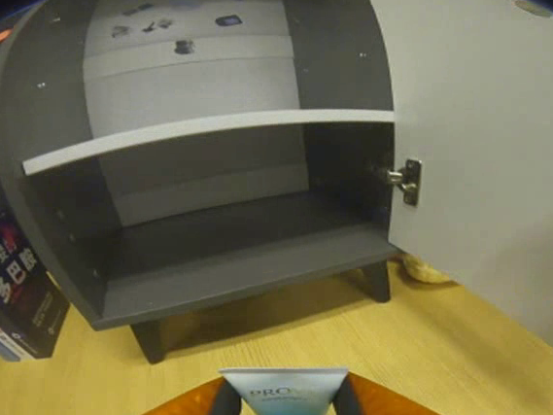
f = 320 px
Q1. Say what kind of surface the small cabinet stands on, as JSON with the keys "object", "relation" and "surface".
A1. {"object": "cabinet", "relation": "on", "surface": "light wooden surface"}

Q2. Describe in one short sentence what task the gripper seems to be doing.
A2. It seems to be putting a held item into the open cabinet.

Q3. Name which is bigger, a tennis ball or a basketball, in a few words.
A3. A basketball

Q4. How far off is the tube at <287, 400> from the surface at <193, 234>?
A4. approx. 396 millimetres

Q5. Distance of the tube at <287, 400> from the lens?
A5. approx. 122 millimetres

Q6. Could you estimate how far the surface at <425, 110> is from the camera?
A6. approx. 294 millimetres

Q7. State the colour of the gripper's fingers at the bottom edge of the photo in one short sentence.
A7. The gripper's fingers are orange and black.

Q8. Please tell me the depth of the surface at <246, 238> as seen from the camera.
A8. approx. 465 millimetres

